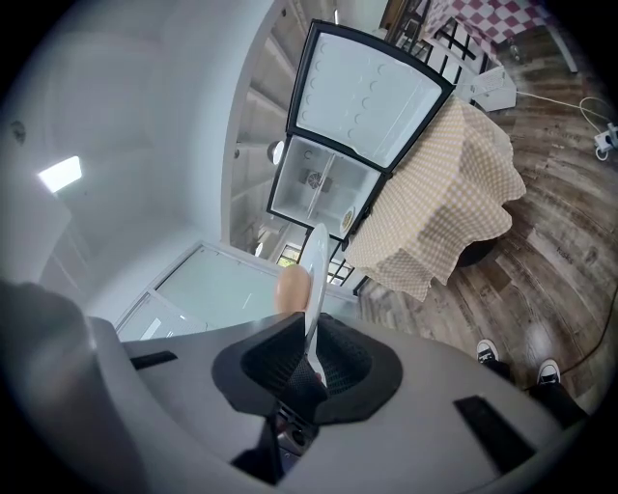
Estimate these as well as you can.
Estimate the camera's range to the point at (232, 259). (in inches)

From the lens, the point at (232, 259) is about 73.8 inches away.

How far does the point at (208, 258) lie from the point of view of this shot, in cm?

The point at (208, 258) lies at roughly 174.5 centimetres from the camera.

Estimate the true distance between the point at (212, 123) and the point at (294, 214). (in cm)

distance from the point at (212, 123) to the point at (294, 214) is roughly 154.6 centimetres

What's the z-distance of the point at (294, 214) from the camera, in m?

The camera is separated from the point at (294, 214) by 0.774 metres.

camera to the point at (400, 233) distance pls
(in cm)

From where the picture was taken, the point at (400, 233) is about 40.5 centimetres away.

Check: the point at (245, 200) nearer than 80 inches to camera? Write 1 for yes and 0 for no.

0

